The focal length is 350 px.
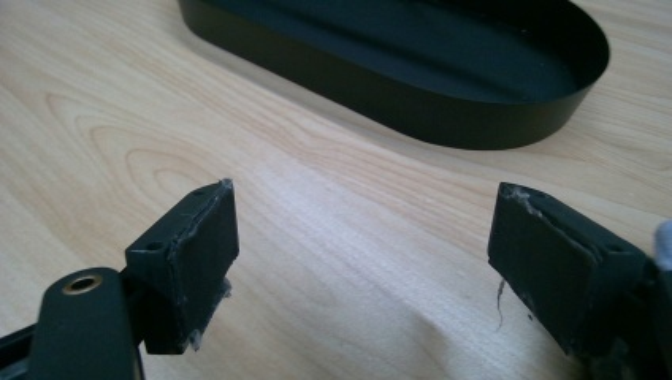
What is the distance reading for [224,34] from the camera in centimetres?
21.7

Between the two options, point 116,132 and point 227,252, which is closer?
point 227,252

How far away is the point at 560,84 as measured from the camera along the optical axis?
0.210 meters

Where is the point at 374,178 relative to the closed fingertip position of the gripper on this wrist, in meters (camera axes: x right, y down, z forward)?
(0.010, -0.014, 0.050)

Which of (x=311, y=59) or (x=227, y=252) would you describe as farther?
(x=311, y=59)

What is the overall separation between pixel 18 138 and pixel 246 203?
0.128 m

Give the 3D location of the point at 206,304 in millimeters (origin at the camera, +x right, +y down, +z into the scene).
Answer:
(-29, 26, 78)

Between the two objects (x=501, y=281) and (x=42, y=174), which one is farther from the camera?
(x=42, y=174)

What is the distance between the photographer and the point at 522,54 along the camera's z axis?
23.0 centimetres

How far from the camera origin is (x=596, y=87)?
0.213 meters

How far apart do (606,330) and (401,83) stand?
0.405 feet

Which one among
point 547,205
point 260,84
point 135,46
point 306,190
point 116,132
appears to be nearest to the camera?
point 547,205

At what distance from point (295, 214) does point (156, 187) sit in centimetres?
6.6

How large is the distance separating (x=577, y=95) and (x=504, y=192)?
0.113 metres

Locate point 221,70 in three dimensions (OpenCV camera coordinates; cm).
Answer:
(-7.1, -7.6, 21.5)

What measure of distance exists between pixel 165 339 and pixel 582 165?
7.61 inches

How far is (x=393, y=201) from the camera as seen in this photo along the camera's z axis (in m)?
0.154

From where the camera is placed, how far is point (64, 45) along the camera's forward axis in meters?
0.229

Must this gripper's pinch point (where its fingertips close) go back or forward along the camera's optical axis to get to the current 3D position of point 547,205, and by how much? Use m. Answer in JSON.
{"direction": "back", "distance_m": 0.032}

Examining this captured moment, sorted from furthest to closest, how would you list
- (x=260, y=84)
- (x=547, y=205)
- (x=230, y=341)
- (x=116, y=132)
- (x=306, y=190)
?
1. (x=260, y=84)
2. (x=116, y=132)
3. (x=306, y=190)
4. (x=230, y=341)
5. (x=547, y=205)

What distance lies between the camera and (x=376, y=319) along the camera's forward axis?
0.400ft

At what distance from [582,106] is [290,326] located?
205mm

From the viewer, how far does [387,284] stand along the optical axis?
0.130 metres

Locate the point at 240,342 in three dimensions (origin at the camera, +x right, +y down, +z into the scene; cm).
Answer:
(-3.2, 5.1, 11.6)

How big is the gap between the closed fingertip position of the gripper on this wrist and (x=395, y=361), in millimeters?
50

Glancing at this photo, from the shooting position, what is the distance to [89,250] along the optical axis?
136 millimetres

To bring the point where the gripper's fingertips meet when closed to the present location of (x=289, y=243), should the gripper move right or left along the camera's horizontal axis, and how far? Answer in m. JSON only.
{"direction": "left", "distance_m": 0.027}
